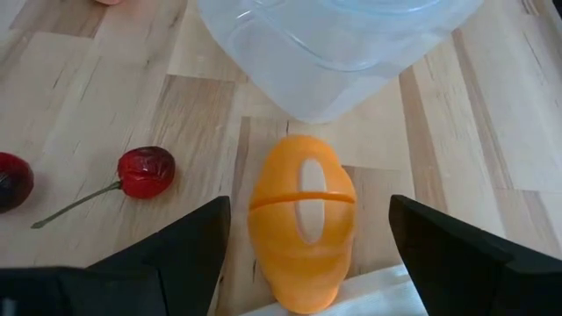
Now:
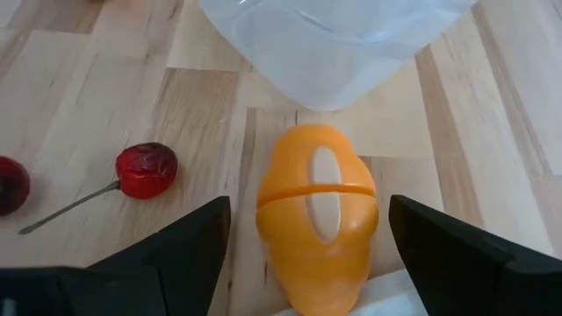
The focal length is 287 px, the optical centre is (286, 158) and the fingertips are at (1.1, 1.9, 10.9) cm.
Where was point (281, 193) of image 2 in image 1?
[272, 198]
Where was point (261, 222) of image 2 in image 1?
[252, 224]
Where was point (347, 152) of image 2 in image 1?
[332, 163]
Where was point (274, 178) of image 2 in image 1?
[266, 184]
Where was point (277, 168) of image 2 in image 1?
[269, 175]
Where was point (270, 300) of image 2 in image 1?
[258, 295]
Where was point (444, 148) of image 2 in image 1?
[421, 161]
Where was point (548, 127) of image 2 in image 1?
[513, 146]
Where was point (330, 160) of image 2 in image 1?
[317, 170]
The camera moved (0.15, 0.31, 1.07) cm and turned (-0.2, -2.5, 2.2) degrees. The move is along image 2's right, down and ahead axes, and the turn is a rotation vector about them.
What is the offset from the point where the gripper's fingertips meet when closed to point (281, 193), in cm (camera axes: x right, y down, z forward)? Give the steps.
In image 1: (272, 198)
Lens distortion: small
With the camera's turn undone = (272, 198) rotated by (0.2, 2.5, -2.2) degrees = (286, 197)
Parallax in x = 286 − 281 = 5 px, too small to triangulate
Estimated depth ≈ 9.2 cm
Right of the camera = (x − centre x) × depth ÷ focal length = (281 − 286) × 9.2 ÷ 287 = -0.2 cm
Down from the camera = (y − centre y) × depth ÷ focal length = (193 − 158) × 9.2 ÷ 287 = 1.1 cm
Offset = (right, down, depth) − fingertips = (-0.2, 1.1, 9.2) − (1.1, 1.9, 10.9) = (-1.3, -0.8, -1.7) cm
Between the fingers? maybe
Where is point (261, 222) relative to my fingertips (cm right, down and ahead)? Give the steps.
In image 1: (252, 224)
Lens distortion: small
With the camera's turn undone = (252, 224) rotated by (0.2, 2.5, -2.2) degrees = (267, 224)
Parallax in x = 267 − 261 = 6 px, too small to triangulate
Estimated depth ≈ 9.5 cm
Right of the camera = (x − centre x) × depth ÷ focal length = (261 − 286) × 9.5 ÷ 287 = -0.8 cm
Down from the camera = (y − centre y) × depth ÷ focal length = (222 − 158) × 9.5 ÷ 287 = 2.1 cm
Offset = (right, down, depth) − fingertips = (-0.8, 2.1, 9.5) − (1.1, 1.9, 10.9) = (-1.9, 0.2, -1.4) cm
Between the fingers? yes
